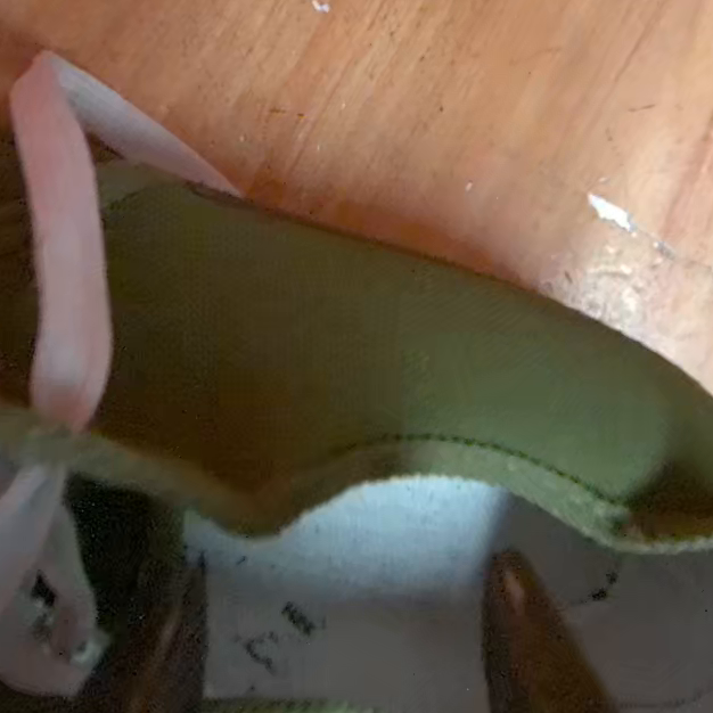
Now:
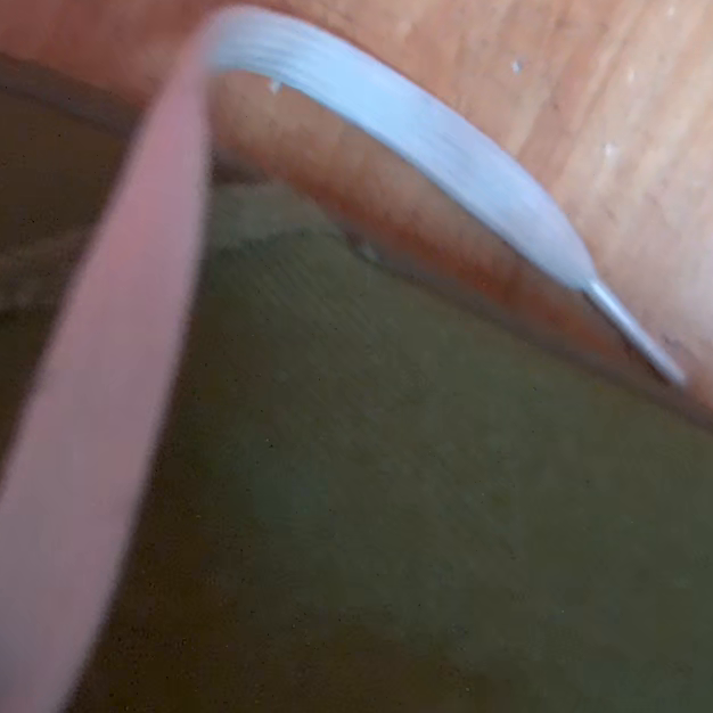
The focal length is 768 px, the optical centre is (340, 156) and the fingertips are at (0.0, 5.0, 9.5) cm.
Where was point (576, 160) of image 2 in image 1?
[284, 201]
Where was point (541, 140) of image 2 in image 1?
[260, 188]
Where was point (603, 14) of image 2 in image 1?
[300, 105]
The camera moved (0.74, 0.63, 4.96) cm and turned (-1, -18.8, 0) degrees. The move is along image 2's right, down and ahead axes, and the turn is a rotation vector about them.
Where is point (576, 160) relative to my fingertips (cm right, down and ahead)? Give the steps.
Same point in image 1: (284, 201)
Lens distortion: small
With the camera's turn undone = (284, 201) rotated by (1, 18.8, 0) degrees = (540, 189)
Disparity in x = 540 - 576 = -36 px
Pixels from centre = 540 - 340 = 200 px
Depth = (focal length × move right - pixels from centre × move ahead) / disparity = (768 × 0.74 - 200 × 4.96) / (-36) = (568.32 - 992) / (-36) = -423.68 / (-36) = 11.8 cm
Right of the camera = (x - centre x) × depth / focal length = (576 - 340) × 11.8 / 768 = 3.6 cm
Down from the camera = (y - centre y) × depth / focal length = (160 - 156) × 11.8 / 768 = 0.1 cm
Offset = (right, down, depth) - fingertips = (3.6, 0.1, 11.8) - (0.0, 5.0, 9.5) = (3.6, -4.9, 2.3) cm
Between the fingers? no
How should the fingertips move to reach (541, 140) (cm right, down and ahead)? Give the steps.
Same point in image 1: (260, 188)
Lens distortion: small, but non-square pixels can throw off triangulation
Depth ≈ 11.6 cm
Right of the camera = (x - centre x) × depth / focal length = (541 - 340) × 11.6 / 768 = 3.0 cm
Down from the camera = (y - centre y) × depth / focal length = (140 - 156) × 11.6 / 768 = -0.2 cm
Offset = (right, down, depth) - fingertips = (3.0, -0.2, 11.6) - (0.0, 5.0, 9.5) = (3.0, -5.2, 2.1) cm
Between the fingers? no
